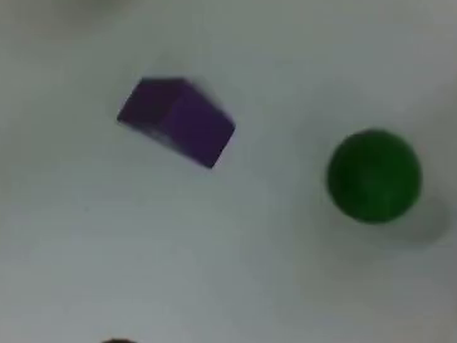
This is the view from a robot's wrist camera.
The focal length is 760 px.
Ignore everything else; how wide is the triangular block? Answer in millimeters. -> 33 mm.
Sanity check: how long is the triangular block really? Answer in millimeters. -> 57 mm.
